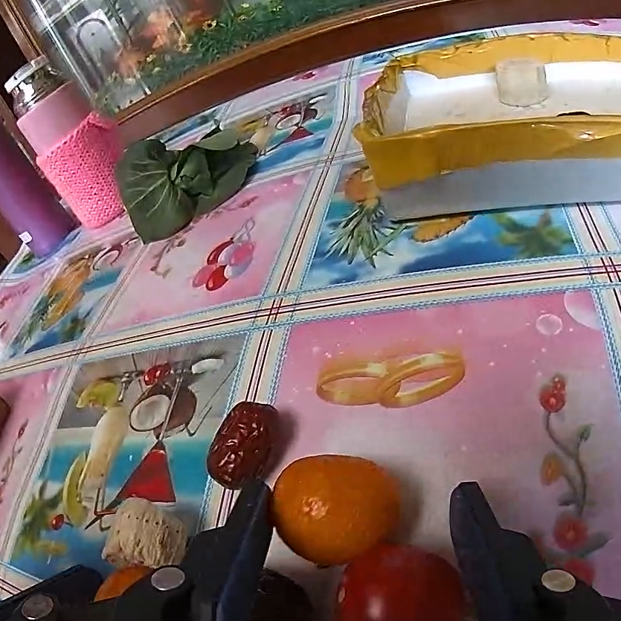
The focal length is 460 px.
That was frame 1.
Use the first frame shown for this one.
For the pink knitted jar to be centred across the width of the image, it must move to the right.
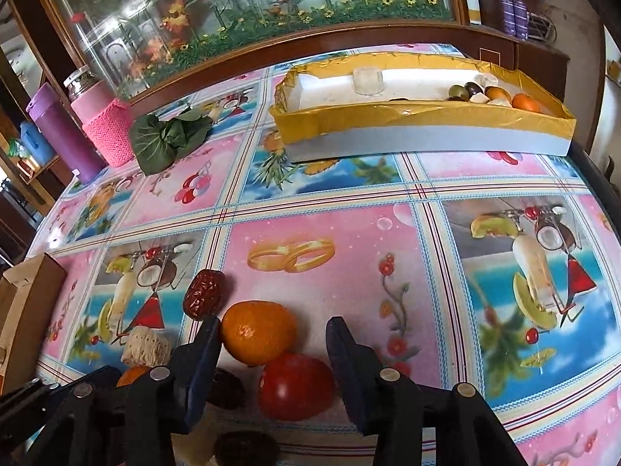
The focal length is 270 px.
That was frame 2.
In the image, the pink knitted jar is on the left.
